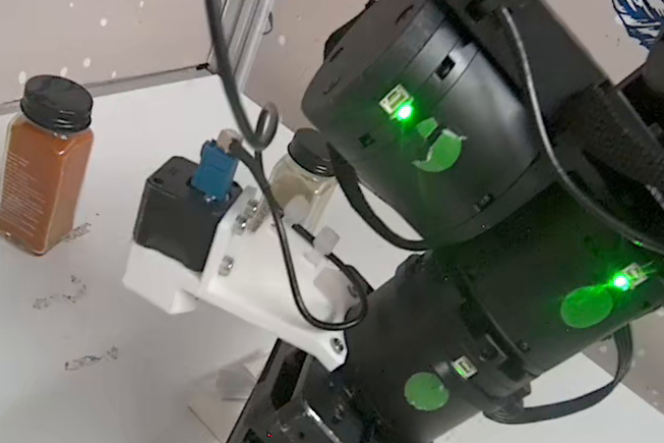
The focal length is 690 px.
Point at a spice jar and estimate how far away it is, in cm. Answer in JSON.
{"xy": [47, 150], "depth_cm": 42.9}
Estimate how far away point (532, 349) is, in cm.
22.1
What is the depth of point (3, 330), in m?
0.419
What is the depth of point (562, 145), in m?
0.194
